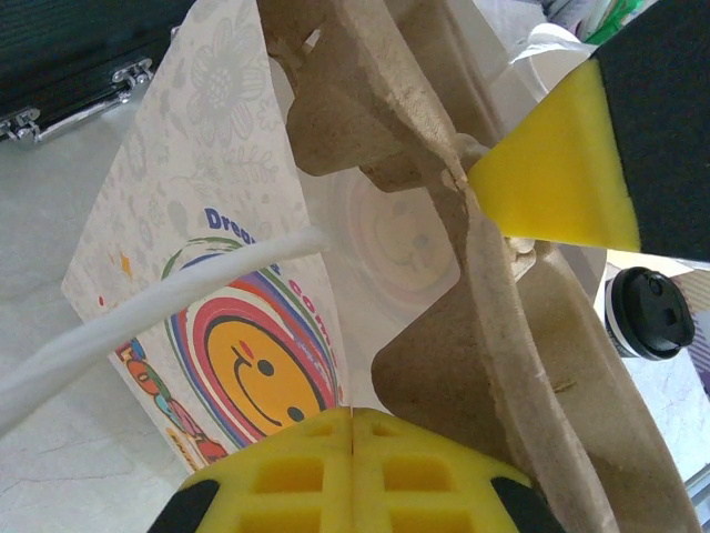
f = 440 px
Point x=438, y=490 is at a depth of 7.2 centimetres.
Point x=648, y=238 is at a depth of 7.4 centimetres.
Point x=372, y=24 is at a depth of 8.5 centimetres.
